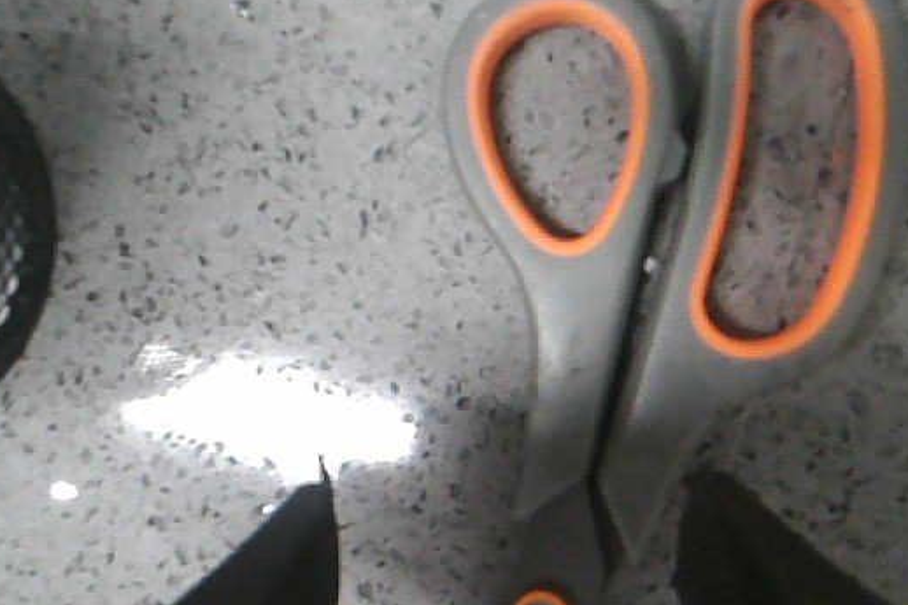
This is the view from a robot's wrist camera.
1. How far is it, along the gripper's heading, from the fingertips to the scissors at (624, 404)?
1.2 inches.
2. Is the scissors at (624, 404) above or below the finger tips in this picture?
Above.
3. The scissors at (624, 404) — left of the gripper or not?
Nope.
